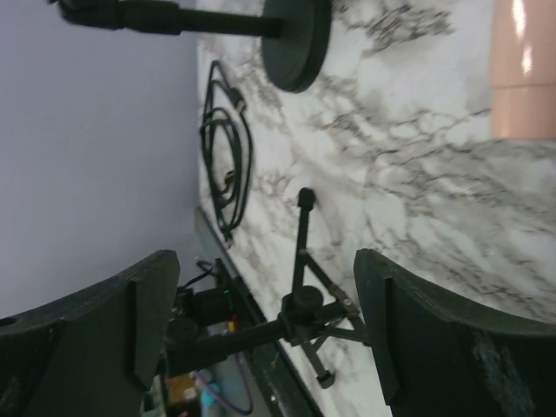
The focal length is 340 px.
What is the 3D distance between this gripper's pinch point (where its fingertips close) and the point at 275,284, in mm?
302

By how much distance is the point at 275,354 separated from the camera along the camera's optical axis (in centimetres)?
47.6

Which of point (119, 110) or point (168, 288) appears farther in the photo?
point (119, 110)

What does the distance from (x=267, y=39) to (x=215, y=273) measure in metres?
0.473

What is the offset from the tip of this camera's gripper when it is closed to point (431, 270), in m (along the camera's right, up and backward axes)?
(0.101, -0.018, -0.064)

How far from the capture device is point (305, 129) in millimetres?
326

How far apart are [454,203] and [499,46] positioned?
0.084 m

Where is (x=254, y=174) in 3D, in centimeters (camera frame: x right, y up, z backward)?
(-3.5, 4.8, -45.7)

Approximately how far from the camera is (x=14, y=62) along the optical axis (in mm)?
562

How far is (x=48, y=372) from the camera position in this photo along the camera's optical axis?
62 millimetres

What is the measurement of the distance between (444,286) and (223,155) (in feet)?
1.418

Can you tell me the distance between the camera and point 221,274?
0.649 metres

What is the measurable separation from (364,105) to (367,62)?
29 mm

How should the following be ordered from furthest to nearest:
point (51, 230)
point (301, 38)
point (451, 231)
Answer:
point (51, 230), point (301, 38), point (451, 231)

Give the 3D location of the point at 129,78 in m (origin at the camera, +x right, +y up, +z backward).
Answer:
(-0.287, 0.250, -0.641)

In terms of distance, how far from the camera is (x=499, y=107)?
0.467 ft

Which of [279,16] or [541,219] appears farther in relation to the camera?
[279,16]

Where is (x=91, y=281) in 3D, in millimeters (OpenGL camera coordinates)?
(-444, -168, -796)

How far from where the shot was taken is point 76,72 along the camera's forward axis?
1.975 ft

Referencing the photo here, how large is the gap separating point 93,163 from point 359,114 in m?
0.610

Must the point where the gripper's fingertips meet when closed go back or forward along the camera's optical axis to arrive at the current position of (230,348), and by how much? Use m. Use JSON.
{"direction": "forward", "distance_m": 0.085}

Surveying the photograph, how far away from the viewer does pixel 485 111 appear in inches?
6.66

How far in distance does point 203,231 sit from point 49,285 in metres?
0.366

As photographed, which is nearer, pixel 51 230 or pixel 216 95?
pixel 216 95

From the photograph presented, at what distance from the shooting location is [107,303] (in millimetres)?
85

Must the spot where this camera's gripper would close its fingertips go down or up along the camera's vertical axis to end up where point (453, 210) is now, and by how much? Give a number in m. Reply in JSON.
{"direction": "up", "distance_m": 0.020}

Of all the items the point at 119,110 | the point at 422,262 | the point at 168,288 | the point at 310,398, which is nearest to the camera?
the point at 168,288
